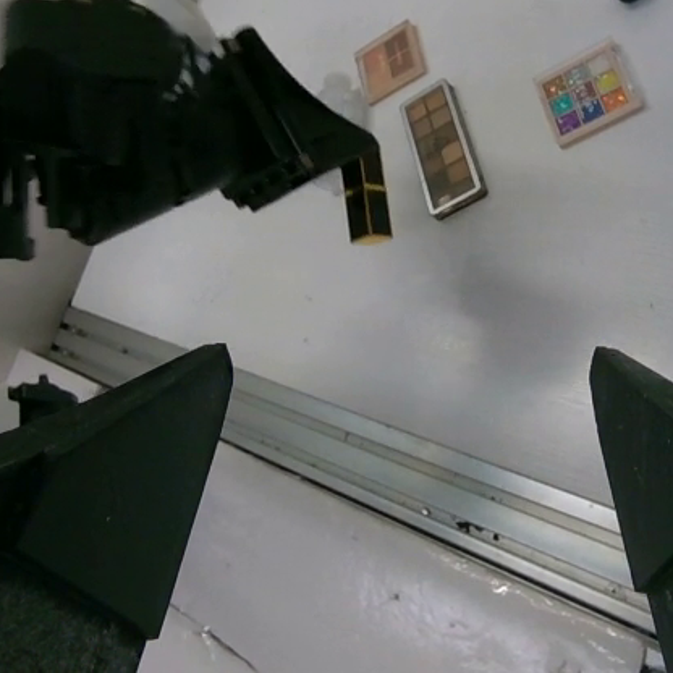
- Suppose a robot must pull the colourful palette at (588, 94), not push it, so it lines up with the image centre. Which side of the colourful palette at (588, 94) should the gripper hold, right or left?
= left
- Suppose the planner mirrors the frame horizontally. Which side, left or right, holds the colourful palette at (588, 94)?
= left
